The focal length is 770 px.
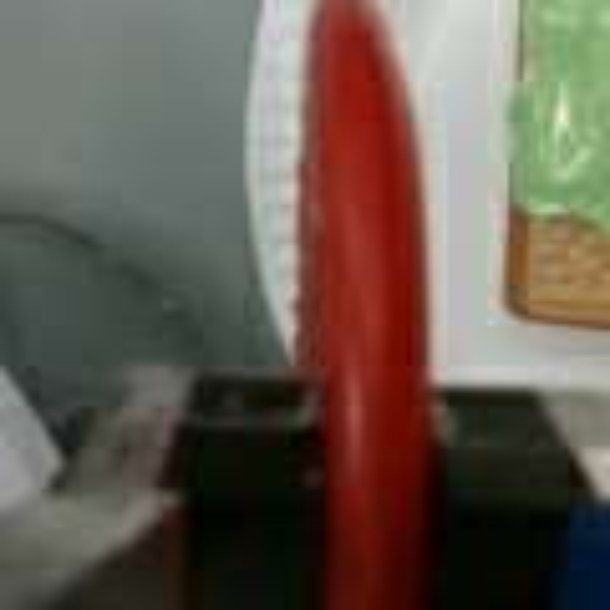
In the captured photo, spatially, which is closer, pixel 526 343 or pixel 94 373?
pixel 526 343

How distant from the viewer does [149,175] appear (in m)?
0.261

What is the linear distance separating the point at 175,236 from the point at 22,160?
7.4 cm

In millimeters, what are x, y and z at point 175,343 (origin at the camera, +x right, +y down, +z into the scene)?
(-53, 5, 266)

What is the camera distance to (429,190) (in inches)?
8.08

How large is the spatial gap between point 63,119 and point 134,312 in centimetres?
7.3

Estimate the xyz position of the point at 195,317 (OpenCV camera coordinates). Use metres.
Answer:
(-0.046, -0.004, 0.263)

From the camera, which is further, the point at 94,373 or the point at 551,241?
the point at 94,373

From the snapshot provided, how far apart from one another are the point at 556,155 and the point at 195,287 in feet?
0.443

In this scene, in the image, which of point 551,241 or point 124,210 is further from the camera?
point 124,210

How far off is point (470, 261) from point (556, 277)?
0.116 feet

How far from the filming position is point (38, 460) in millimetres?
188

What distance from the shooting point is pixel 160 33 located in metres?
0.248

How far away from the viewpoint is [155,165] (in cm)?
25.9

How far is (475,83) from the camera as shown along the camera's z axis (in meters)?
0.194

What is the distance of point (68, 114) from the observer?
274 mm

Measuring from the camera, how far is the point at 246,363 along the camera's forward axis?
0.257m

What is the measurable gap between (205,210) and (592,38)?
0.133 metres

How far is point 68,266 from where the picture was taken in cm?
28.7

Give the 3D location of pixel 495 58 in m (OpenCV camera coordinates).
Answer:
(0.041, -0.066, 0.191)

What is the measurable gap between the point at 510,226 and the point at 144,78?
0.463ft
